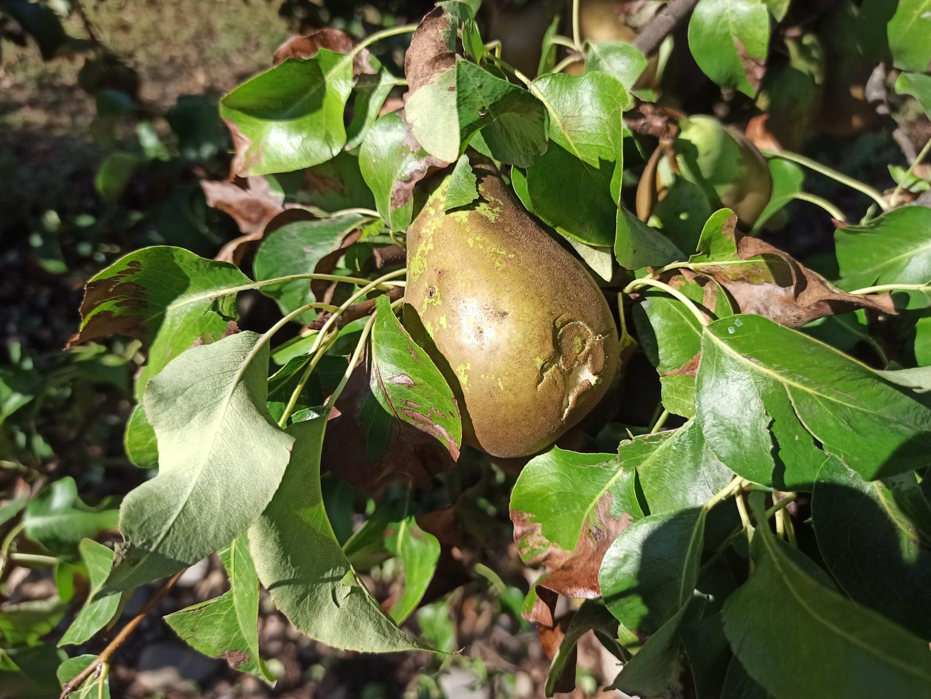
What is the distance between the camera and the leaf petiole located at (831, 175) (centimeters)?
31.4

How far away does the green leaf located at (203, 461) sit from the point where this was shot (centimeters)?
21.2

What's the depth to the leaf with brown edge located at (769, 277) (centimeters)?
24.4

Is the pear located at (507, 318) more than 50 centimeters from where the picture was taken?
no

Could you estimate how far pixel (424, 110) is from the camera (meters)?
0.222

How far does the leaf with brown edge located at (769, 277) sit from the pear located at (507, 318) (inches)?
3.2

